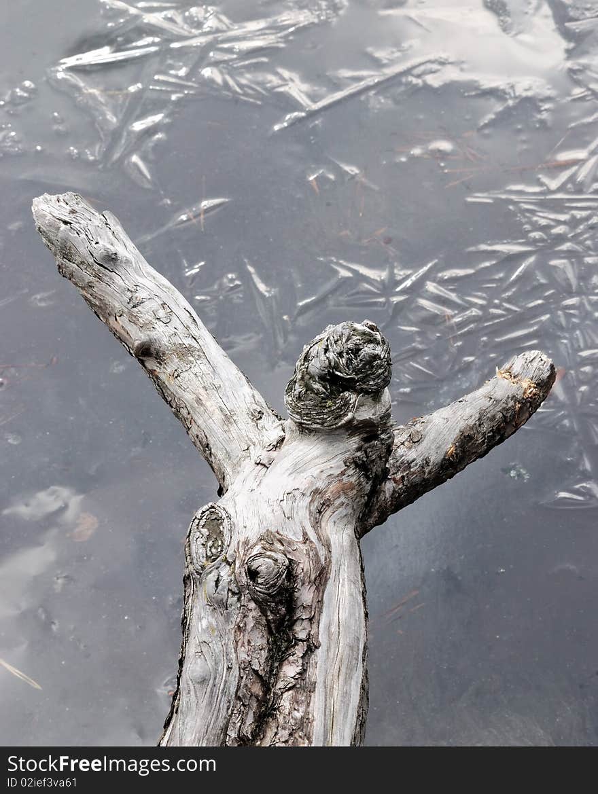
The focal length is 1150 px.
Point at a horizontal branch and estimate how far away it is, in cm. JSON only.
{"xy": [159, 333], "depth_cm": 129.7}
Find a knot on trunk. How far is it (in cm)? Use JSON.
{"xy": [340, 377], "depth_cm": 112.4}
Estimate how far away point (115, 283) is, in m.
1.321
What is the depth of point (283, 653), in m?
1.091
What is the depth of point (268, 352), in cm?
166.8
